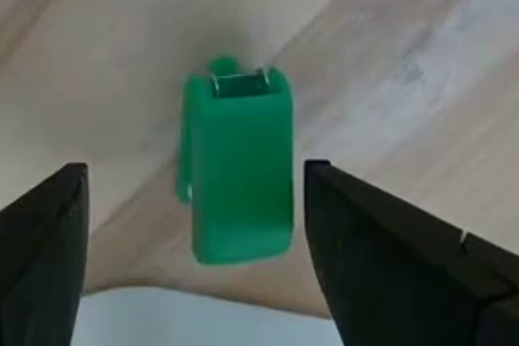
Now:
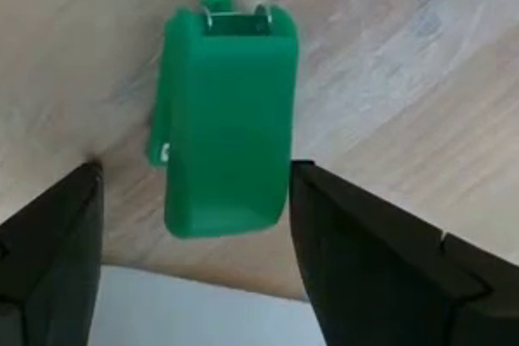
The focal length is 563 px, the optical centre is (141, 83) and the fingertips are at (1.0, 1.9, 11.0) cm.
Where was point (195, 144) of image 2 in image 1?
[210, 187]
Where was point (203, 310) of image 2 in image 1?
[233, 326]
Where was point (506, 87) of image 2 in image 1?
[492, 122]
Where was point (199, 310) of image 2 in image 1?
[229, 326]
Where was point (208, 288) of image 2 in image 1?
[238, 306]
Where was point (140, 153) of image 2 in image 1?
[169, 191]
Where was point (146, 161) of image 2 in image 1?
[174, 198]
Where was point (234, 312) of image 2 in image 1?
[263, 328]
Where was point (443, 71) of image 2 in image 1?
[432, 111]
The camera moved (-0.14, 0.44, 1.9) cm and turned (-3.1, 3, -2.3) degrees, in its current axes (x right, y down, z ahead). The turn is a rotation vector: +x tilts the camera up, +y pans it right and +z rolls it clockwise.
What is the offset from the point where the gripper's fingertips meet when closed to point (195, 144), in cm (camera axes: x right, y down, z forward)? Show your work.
Same point in image 1: (210, 187)
Lens distortion: small
Without the rotation = (210, 187) rotated by (3.1, -3, 2.3) degrees = (176, 157)
Shift in x = 176 − 195 = -19 px
Pixels from centre = 176 − 141 = 35 px
Depth = (focal length × move right − pixels from centre × move ahead) / shift = (563 × (-0.14) − 35 × 1.9) / (-19) = (-78.82 − 66.5) / (-19) = -145.32 / (-19) = 7.6 cm
Right of the camera = (x − centre x) × depth / focal length = (195 − 141) × 7.6 / 563 = 0.7 cm
Down from the camera = (y − centre y) × depth / focal length = (144 − 83) × 7.6 / 563 = 0.8 cm
From the fingertips = (right, down, depth) − fingertips = (0.7, 0.8, 7.6) − (1.0, 1.9, 11.0) = (-0.3, -1.1, -3.4) cm
Between the fingers? no
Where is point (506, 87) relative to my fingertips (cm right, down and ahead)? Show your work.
Same point in image 1: (492, 122)
Lens distortion: small
Without the rotation = (492, 122) rotated by (3.1, -3, 2.3) degrees = (450, 104)
Shift in x = 450 − 506 = -56 px
Pixels from centre = 450 − 141 = 309 px
Depth = (focal length × move right − pixels from centre × move ahead) / shift = (563 × (-0.14) − 309 × 1.9) / (-56) = (-78.82 − 587.1) / (-56) = -665.92 / (-56) = 11.9 cm
Right of the camera = (x − centre x) × depth / focal length = (506 − 141) × 11.9 / 563 = 7.7 cm
Down from the camera = (y − centre y) × depth / focal length = (87 − 83) × 11.9 / 563 = 0.1 cm
From the fingertips = (right, down, depth) − fingertips = (7.7, 0.1, 11.9) − (1.0, 1.9, 11.0) = (6.7, -1.8, 0.9) cm
Between the fingers? no
